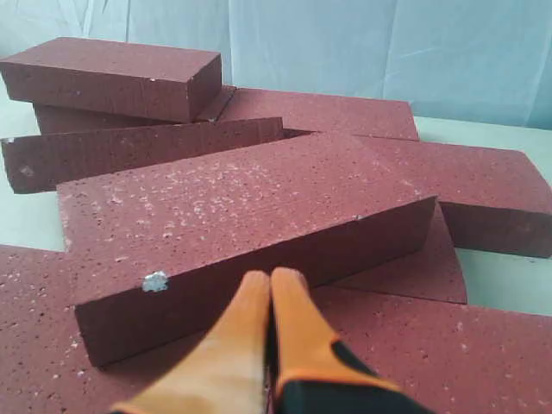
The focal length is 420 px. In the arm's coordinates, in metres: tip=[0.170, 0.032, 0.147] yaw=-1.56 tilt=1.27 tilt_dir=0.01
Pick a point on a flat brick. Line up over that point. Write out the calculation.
Flat brick: pixel (466, 354)
Spot straight below the gripper: below the picture
Offset right in the picture ≈ 0.116 m
Offset up in the picture ≈ 0.065 m
Picture right, in the arm's axes = (cos(yaw), sin(yaw)) = (cos(-1.56), sin(-1.56)) = (0.011, -1.000)
Picture up, in the arm's axes = (-sin(yaw), cos(yaw)) = (1.000, 0.011)
Move = offset right × picture right + offset up × picture up = 0.116 × (0.011, -1.000) + 0.065 × (1.000, 0.011) = (0.066, -0.115) m
Goal = tip + move = (0.170, 0.032) + (0.066, -0.115) = (0.236, -0.083) m
Distance to move = √(0.066² + (-0.115)²) = 0.133 m
Already lined up (within 0.02 m)? 0.133 ≥ 0.02, so no
